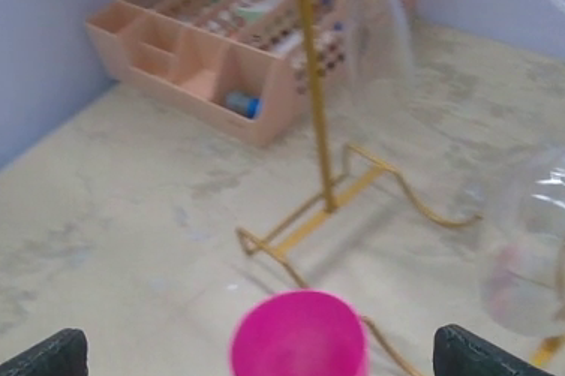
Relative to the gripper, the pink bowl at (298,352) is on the right.
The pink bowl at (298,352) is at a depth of 16 in.
